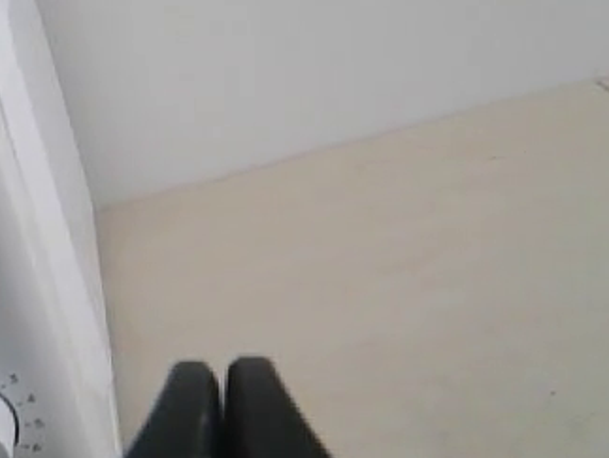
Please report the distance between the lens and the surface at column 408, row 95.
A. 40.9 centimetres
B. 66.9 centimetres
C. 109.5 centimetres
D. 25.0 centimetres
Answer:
B
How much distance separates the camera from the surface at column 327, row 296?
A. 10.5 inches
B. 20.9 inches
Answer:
B
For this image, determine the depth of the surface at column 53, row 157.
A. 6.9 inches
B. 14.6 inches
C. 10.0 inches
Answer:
B
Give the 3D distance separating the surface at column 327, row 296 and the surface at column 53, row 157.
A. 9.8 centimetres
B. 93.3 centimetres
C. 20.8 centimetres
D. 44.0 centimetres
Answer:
C
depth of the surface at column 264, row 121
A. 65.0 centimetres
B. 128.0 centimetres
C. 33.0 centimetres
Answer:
A
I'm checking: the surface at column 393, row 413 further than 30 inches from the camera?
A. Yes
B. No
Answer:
B
